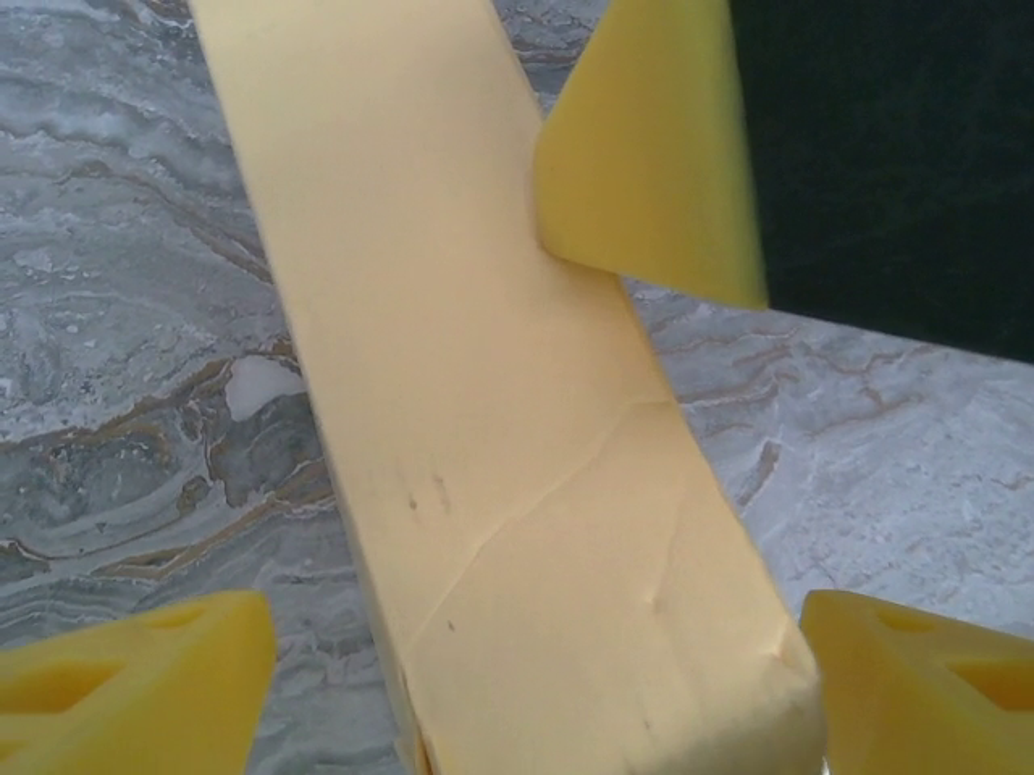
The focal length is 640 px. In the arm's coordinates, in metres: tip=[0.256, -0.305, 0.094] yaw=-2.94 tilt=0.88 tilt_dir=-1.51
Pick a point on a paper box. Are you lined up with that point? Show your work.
Paper box: pixel (485, 404)
Where the gripper would land, going straight down: (533, 626)
Gap right in the image: about -0.010 m
Gap up in the image: about 0.025 m
Image right, in the arm's axes = (cos(yaw), sin(yaw)) = (cos(-2.94), sin(-2.94)) = (-0.980, -0.200)
Image up, in the arm's axes = (-sin(yaw), cos(yaw)) = (0.200, -0.980)
Move = gap right * image right + gap up * image up = -0.010 * (-0.980, -0.200) + 0.025 * (0.200, -0.980) = (0.015, -0.022) m
New position = tip + move = (0.256, -0.305) + (0.015, -0.022) = (0.271, -0.327) m
Length of the move = sqrt(0.015^2 + (-0.022)^2) = 0.027 m
Lined up (within 0.02 m)? 0.027 >= 0.02, so no
